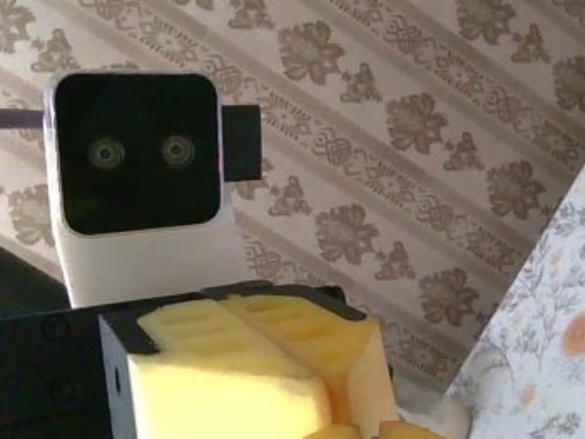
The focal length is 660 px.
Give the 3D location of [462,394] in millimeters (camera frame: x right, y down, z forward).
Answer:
(162, 168, 611)

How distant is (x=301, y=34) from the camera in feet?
2.224

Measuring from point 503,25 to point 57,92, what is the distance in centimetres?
62.8

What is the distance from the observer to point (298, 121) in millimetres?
687

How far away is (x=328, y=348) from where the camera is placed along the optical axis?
120 millimetres

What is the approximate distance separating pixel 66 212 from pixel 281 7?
0.550 m

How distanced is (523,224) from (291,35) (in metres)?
0.330

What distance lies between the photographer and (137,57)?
2.191 feet

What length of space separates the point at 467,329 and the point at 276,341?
2.098 feet

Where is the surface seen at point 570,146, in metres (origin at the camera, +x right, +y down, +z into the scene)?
(0.316, -0.084, 0.713)

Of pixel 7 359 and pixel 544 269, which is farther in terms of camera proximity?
pixel 544 269

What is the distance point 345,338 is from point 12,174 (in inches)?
24.18

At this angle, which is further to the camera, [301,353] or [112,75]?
[112,75]

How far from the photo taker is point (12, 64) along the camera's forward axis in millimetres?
658

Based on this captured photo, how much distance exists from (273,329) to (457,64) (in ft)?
2.031

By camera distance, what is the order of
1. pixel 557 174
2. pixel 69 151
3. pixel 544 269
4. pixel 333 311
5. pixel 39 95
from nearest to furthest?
pixel 333 311 → pixel 69 151 → pixel 544 269 → pixel 39 95 → pixel 557 174

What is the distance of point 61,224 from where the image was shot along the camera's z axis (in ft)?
0.562

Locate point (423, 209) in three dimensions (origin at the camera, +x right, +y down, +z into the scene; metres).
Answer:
(0.144, -0.011, 0.707)

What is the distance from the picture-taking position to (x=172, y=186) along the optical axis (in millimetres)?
179

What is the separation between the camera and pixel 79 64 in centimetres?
66.4

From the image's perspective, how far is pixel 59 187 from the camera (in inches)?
6.66

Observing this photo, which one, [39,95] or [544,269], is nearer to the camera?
[544,269]

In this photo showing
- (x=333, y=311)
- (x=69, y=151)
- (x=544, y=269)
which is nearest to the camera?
(x=333, y=311)
